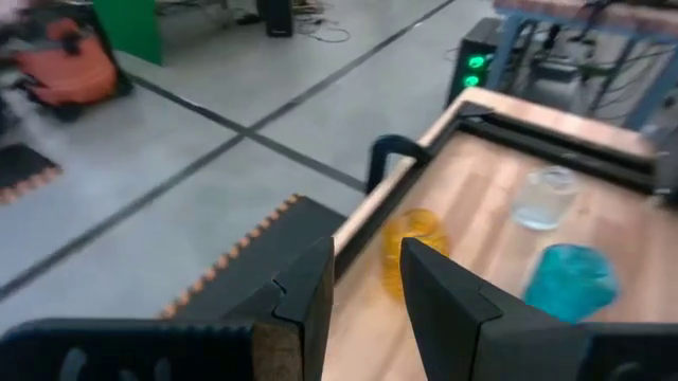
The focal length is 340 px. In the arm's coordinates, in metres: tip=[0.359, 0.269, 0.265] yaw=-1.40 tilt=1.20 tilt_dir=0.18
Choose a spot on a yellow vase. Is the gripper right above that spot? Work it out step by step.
Yellow vase: pixel (417, 223)
Where the gripper would land: below the picture
Gap right in the picture ≈ 0.062 m
Gap up in the picture ≈ 0.173 m
Picture right, in the arm's axes = (cos(yaw), sin(yaw)) = (cos(-1.40), sin(-1.40)) = (0.170, -0.985)
Picture up, in the arm's axes = (-sin(yaw), cos(yaw)) = (0.985, 0.170)
Move = gap right · picture right + gap up · picture up = 0.062 · (0.170, -0.985) + 0.173 · (0.985, 0.170) = (0.181, -0.032) m
Goal = tip + move = (0.359, 0.269) + (0.181, -0.032) = (0.540, 0.237) m
Distance to move = √(0.181² + (-0.032)²) = 0.184 m
Lined up (within 0.02 m)? 0.184 ≥ 0.02, so no
